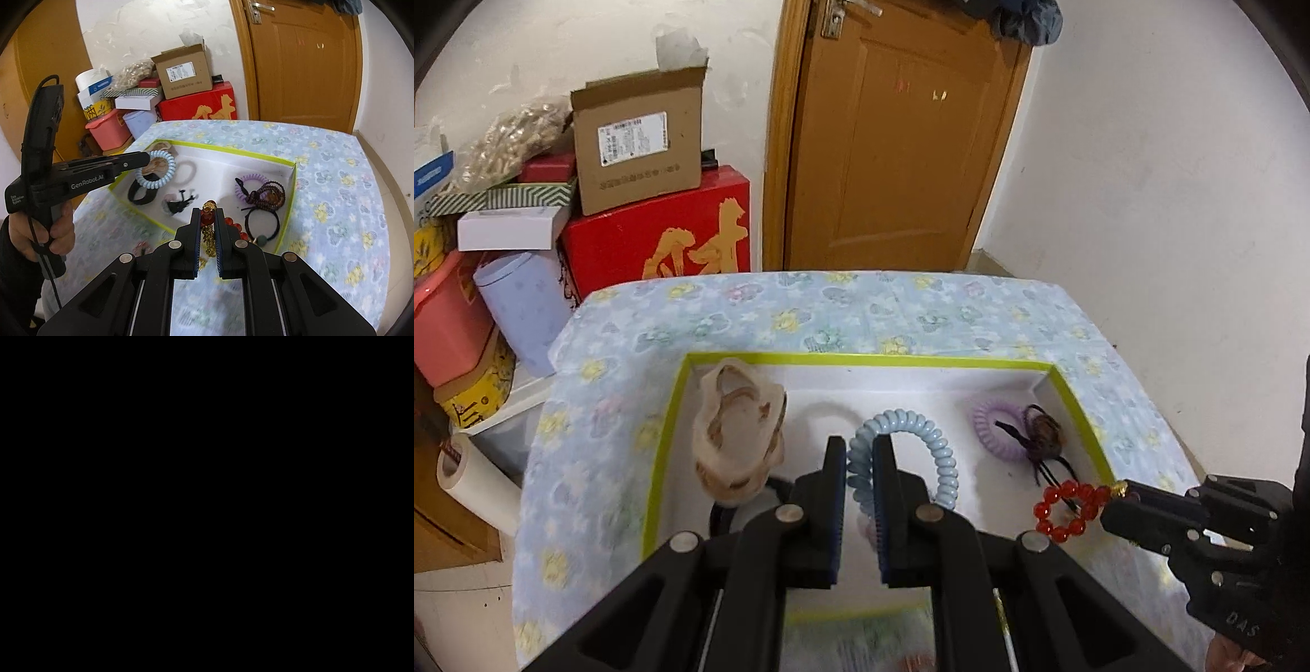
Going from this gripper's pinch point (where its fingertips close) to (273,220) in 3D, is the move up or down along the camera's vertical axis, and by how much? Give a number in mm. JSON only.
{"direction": "down", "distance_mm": 23}

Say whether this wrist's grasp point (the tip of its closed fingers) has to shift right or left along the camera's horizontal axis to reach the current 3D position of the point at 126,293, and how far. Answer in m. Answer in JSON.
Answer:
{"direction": "left", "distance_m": 0.034}

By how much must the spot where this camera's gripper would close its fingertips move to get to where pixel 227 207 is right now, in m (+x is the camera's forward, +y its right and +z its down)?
(0.081, 0.027, 0.010)

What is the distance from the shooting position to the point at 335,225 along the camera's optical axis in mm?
148

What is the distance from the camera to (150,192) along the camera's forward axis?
0.240 metres

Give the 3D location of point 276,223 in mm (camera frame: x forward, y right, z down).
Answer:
(176, 87, 62)

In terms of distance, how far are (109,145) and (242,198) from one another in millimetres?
875

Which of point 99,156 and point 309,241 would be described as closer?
point 309,241

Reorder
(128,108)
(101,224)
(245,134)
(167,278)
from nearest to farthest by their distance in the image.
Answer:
(167,278)
(101,224)
(245,134)
(128,108)

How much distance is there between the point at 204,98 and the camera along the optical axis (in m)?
0.729

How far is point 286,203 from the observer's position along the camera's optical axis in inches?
7.36

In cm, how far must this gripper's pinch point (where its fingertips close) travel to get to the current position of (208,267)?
7.7

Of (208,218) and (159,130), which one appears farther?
(159,130)

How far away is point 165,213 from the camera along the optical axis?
225mm

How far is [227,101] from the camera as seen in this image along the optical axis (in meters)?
0.741

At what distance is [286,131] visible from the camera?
306mm

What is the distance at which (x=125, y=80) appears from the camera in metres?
0.592

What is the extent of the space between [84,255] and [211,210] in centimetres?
25.3

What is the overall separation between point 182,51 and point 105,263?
78.3 centimetres

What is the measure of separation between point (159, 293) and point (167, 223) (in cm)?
17.2

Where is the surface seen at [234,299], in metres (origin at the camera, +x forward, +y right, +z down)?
(0.125, 0.030, 0.133)

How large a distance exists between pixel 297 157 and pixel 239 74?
2.453 feet

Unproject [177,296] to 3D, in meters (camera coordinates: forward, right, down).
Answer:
(0.138, -0.033, 0.139)

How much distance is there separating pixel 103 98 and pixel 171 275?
94.7 centimetres

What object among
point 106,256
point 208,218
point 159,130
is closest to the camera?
point 208,218

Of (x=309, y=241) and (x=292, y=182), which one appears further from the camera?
(x=292, y=182)

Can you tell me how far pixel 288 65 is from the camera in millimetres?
650
